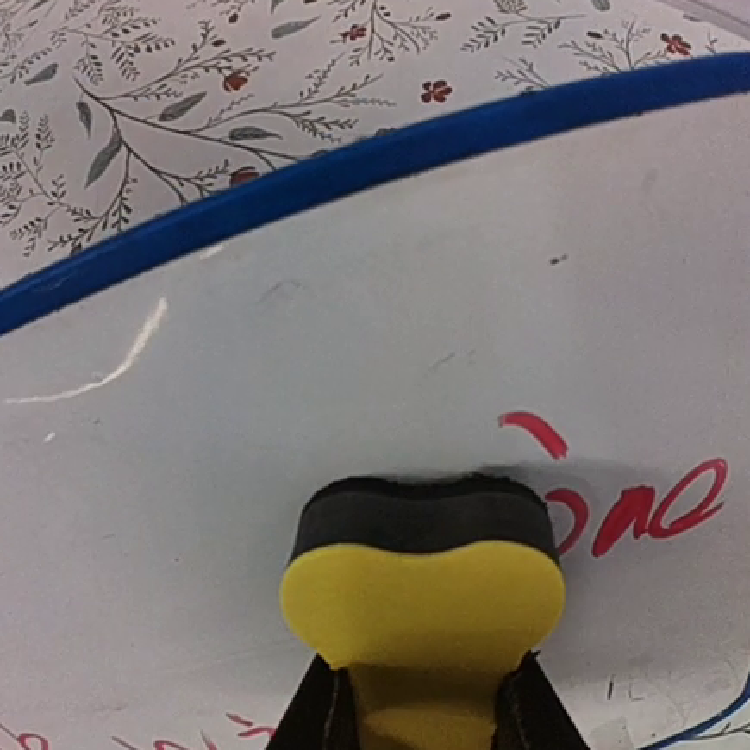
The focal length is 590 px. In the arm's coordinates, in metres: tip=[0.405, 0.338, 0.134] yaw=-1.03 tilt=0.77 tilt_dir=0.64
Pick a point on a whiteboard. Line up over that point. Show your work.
Whiteboard: pixel (583, 309)
Where the gripper would land: (424, 655)
Error right in the picture ≈ 0.026 m
Error up in the picture ≈ 0.049 m
Picture right, in the arm's axes = (cos(yaw), sin(yaw)) = (cos(-1.03), sin(-1.03)) = (0.515, -0.857)
Picture up, in the arm's axes = (-sin(yaw), cos(yaw)) = (0.857, 0.515)
Move = error right × picture right + error up × picture up = 0.026 × (0.515, -0.857) + 0.049 × (0.857, 0.515) = (0.055, 0.003) m
Goal = tip + move = (0.405, 0.338) + (0.055, 0.003) = (0.460, 0.341) m
Distance to move = √(0.055² + 0.003²) = 0.055 m
Lined up already (within 0.02 m)? 0.055 ≥ 0.02, so no
